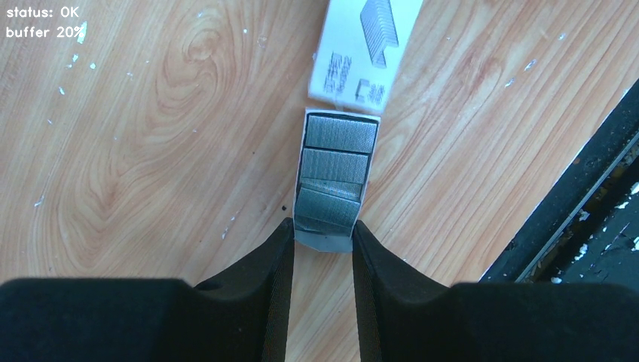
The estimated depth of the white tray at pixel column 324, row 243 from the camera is 14.0 cm.
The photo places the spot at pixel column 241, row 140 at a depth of 14.4 cm.
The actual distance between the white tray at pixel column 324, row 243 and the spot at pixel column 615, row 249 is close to 14.3 cm.
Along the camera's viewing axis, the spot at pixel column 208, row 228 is 15.3 cm out.
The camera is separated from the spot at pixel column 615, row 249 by 15.7 cm.
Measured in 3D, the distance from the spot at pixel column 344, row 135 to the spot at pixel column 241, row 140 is 4.7 cm.
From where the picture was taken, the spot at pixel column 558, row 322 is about 3.1 cm away.
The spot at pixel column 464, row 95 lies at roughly 14.1 cm from the camera.
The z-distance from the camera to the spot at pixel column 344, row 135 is 12.9 cm.
